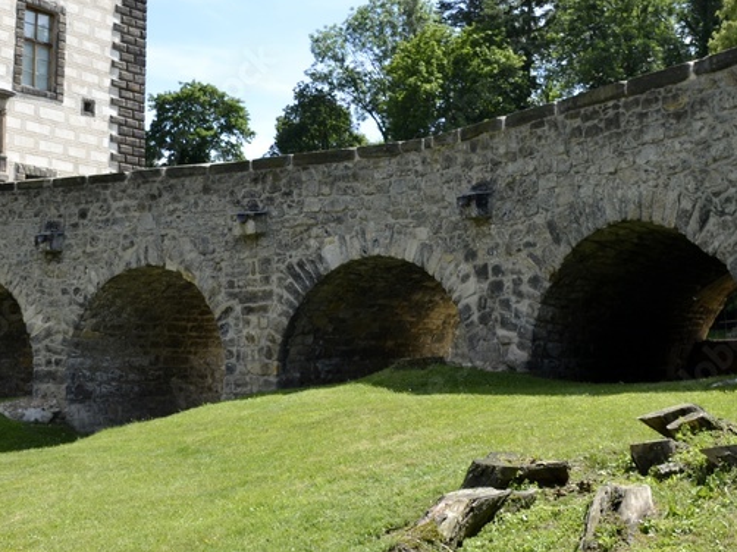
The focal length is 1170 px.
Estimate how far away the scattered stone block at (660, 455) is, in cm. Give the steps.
Edges: (633, 465), (684, 465)
Actual span ≈ 28.2 cm
Span in pixels = 684 - 633 = 51 px
Depth = focal length · actual span / span in pixels = 1170 · 28.2 / 51 = 646.9 cm
